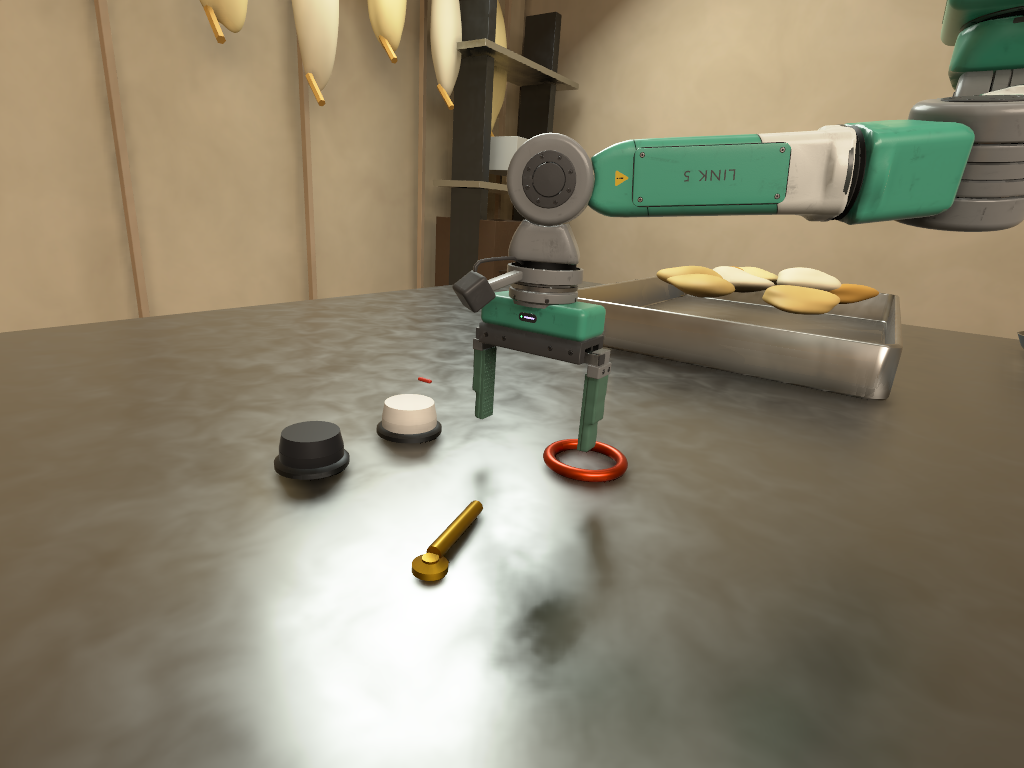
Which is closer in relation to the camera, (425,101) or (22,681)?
(22,681)

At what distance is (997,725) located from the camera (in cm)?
29.2

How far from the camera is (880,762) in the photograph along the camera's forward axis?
0.877ft

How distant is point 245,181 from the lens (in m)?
2.172

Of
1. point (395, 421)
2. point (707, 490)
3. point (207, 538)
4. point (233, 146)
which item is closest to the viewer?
point (207, 538)

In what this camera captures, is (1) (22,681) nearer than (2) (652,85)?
Yes

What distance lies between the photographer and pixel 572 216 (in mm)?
450

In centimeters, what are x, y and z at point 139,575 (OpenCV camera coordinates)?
(-24.7, 12.7, 36.2)

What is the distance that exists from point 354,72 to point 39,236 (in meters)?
1.444

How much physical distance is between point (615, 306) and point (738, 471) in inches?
21.24

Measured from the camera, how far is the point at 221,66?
6.587ft

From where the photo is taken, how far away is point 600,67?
10.392 ft

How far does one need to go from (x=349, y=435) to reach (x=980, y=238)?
2958 mm

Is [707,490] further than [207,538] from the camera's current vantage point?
Yes

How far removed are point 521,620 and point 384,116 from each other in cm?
280.5

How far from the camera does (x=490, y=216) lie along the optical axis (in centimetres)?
351.9

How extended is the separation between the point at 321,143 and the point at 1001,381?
2.480 m

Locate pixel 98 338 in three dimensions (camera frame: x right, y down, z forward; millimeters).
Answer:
(-695, -76, 917)

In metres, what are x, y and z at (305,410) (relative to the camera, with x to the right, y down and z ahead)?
(-0.251, 0.032, 0.664)

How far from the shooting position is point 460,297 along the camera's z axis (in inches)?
17.60

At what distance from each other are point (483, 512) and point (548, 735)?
21.0 cm

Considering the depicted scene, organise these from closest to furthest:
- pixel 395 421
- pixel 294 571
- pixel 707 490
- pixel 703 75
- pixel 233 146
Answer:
1. pixel 294 571
2. pixel 707 490
3. pixel 395 421
4. pixel 233 146
5. pixel 703 75

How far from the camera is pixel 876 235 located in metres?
2.607
